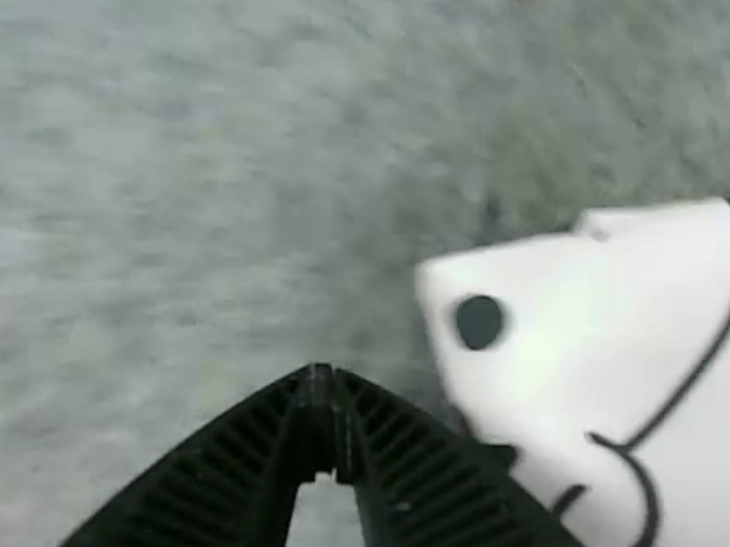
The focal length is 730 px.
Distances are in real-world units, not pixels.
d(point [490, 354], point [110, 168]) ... 8cm
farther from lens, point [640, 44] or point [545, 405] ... Point [640, 44]
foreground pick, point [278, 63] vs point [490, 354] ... Point [490, 354]
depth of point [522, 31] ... 15cm
